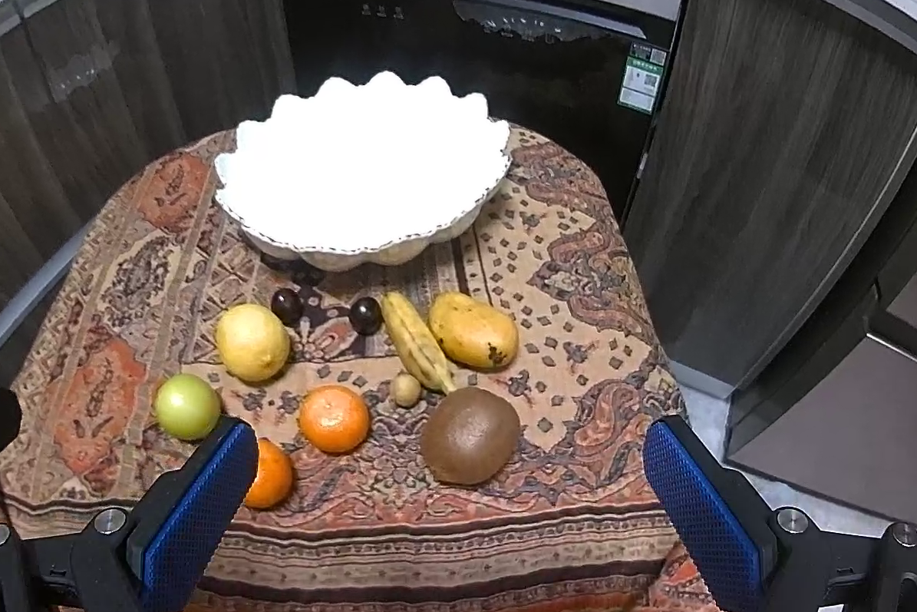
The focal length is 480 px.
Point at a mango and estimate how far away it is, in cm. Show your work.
Position in the image: (473, 330)
Edges: (428, 316), (518, 351)
Span in pixels = sqrt((518 - 428)^2 + (351 - 316)^2) = 97 px
Actual span ≈ 7.2 cm
Depth = focal length * actual span / span in pixels = 480 * 7.2 / 97 = 35.6 cm
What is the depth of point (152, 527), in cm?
6.4
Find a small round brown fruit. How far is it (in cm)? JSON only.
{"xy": [405, 392], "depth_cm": 32.2}
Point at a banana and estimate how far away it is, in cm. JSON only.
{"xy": [415, 343], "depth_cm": 33.6}
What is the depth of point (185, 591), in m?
0.066
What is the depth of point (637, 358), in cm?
35.4
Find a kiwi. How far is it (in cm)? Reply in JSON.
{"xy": [470, 433], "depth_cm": 27.2}
